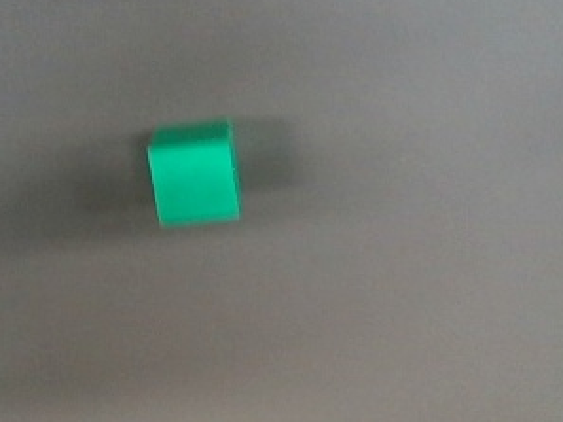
the green cube grip opening (inches) = 1.4
sensor-to-green cube distance (inches) = 12.7
